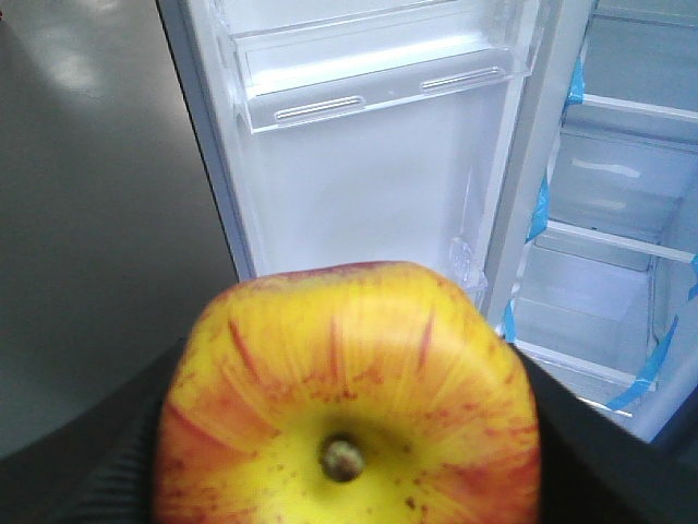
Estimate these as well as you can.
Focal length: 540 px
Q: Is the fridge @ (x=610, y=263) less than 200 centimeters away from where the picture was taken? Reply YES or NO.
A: YES
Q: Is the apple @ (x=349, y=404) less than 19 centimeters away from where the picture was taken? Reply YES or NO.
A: YES
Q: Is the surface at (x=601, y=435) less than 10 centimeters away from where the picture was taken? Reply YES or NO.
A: YES
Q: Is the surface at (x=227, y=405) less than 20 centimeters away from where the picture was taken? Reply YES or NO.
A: YES
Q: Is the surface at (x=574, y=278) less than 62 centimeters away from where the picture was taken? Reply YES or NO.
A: NO
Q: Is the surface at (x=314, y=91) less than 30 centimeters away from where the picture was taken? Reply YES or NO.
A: NO
